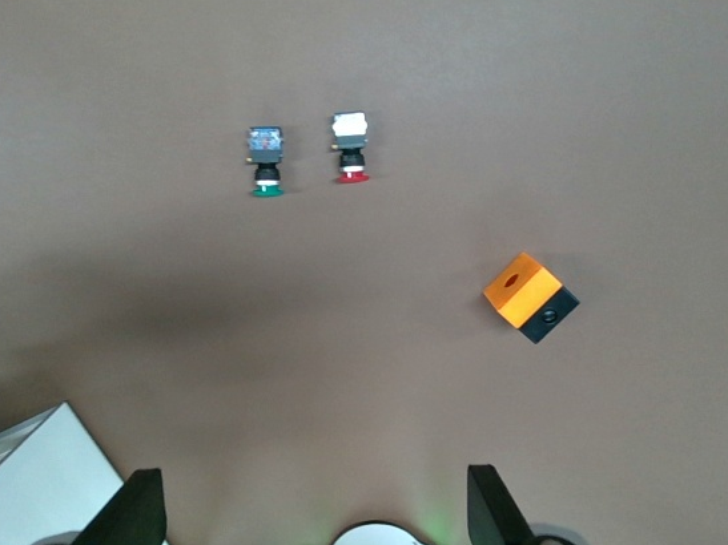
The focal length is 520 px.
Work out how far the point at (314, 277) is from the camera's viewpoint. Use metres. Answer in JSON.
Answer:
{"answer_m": 0.660}
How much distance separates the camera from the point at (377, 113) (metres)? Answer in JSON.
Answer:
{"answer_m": 0.605}
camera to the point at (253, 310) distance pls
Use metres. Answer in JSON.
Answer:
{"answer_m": 0.670}
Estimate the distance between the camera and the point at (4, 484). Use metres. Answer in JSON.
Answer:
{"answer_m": 0.547}
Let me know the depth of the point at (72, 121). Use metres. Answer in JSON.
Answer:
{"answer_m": 0.600}
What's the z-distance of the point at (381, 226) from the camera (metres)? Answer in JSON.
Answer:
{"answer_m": 0.643}
